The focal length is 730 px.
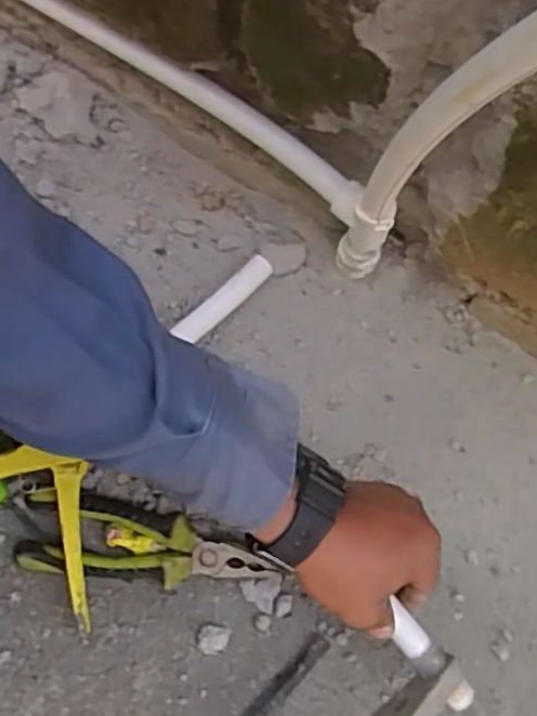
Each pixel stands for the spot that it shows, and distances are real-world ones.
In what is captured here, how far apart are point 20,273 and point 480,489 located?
41.8 cm

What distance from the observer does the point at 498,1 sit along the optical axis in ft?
1.18

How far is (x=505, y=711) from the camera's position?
1.782 feet

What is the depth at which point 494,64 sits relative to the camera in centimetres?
30.4

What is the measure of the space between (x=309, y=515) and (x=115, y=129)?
390 mm

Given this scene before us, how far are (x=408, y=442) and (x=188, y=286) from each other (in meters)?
0.23

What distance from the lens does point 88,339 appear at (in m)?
0.33

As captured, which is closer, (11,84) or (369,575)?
(369,575)

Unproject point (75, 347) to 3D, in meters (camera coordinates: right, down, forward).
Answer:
(-0.085, -0.004, 0.326)

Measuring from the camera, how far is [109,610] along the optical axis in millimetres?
566

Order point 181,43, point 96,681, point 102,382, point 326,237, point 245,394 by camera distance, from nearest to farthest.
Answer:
point 102,382, point 245,394, point 181,43, point 96,681, point 326,237

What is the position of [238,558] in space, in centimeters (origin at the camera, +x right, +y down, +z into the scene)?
(-2.2, 15.3, 55.0)

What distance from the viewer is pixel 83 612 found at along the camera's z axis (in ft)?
1.75

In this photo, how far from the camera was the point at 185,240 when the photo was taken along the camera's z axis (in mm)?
633

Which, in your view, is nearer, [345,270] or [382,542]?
[382,542]

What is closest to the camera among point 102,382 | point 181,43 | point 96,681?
point 102,382

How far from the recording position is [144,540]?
55.8 cm

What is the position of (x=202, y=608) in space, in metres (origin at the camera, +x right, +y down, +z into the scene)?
(-0.051, 0.195, 0.564)

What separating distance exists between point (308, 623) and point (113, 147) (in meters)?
0.42

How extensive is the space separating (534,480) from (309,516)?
26.8cm

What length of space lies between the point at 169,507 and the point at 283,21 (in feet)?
1.16

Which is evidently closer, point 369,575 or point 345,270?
point 369,575

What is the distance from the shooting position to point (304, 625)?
0.56 metres
